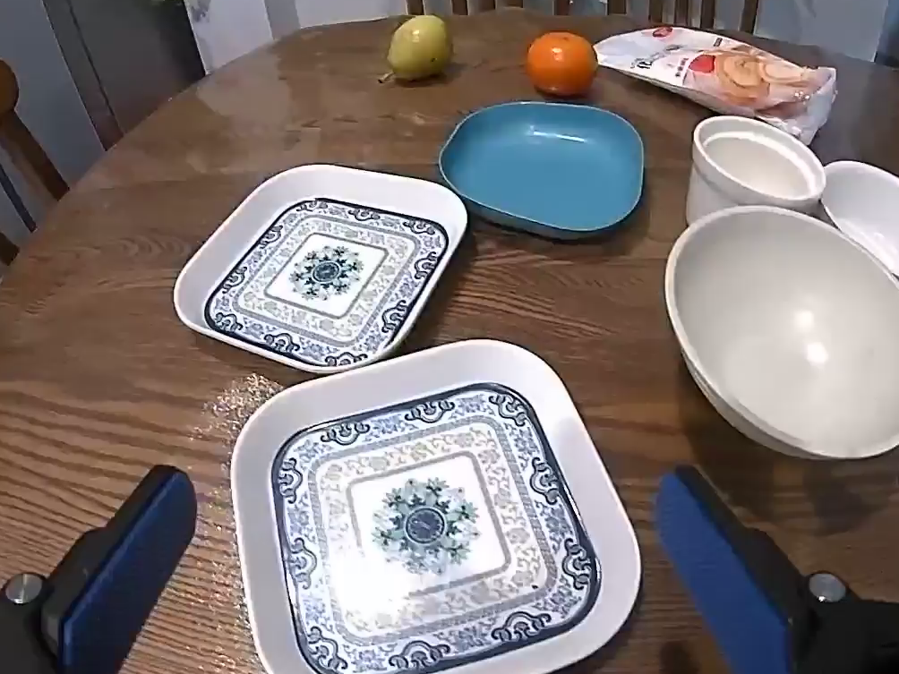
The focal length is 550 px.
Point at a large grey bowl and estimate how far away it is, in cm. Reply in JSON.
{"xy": [797, 328], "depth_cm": 24.7}
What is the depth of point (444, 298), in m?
0.299
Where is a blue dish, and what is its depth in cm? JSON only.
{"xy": [542, 167], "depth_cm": 36.4}
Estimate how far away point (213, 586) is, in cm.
20.3
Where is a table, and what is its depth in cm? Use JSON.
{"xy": [89, 373], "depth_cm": 28.5}
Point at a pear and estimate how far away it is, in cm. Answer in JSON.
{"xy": [420, 48], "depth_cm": 44.5}
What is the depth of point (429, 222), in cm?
33.6
